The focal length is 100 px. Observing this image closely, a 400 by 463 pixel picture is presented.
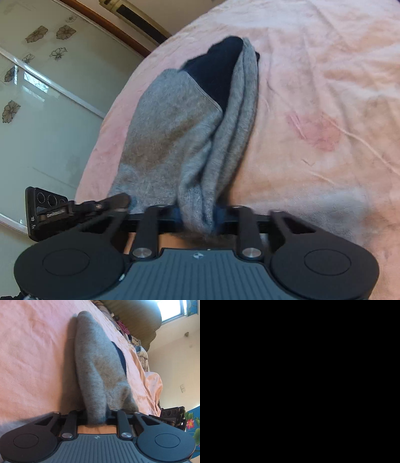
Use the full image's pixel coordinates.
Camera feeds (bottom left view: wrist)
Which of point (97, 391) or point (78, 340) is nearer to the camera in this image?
point (97, 391)

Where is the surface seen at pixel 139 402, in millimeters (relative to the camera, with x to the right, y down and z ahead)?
(150, 79, 355)

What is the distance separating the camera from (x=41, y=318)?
0.341ft

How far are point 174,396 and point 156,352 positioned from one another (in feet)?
3.628

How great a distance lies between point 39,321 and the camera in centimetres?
9.9

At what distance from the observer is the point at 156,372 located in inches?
81.21

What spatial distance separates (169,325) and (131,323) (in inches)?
35.60

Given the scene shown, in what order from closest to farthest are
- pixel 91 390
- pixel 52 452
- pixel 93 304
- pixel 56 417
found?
pixel 52 452 < pixel 56 417 < pixel 91 390 < pixel 93 304

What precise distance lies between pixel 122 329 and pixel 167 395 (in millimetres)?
1648

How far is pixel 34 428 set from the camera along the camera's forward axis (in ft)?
0.193

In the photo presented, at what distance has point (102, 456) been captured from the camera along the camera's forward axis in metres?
0.043

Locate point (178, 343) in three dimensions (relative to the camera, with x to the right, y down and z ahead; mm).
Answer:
(1890, -901, 1745)

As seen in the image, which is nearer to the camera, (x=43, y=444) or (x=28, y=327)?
(x=43, y=444)

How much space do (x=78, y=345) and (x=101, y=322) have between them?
0.296m

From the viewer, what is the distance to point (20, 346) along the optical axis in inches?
2.83

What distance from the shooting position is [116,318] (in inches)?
50.90

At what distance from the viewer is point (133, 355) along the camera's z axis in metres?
0.691
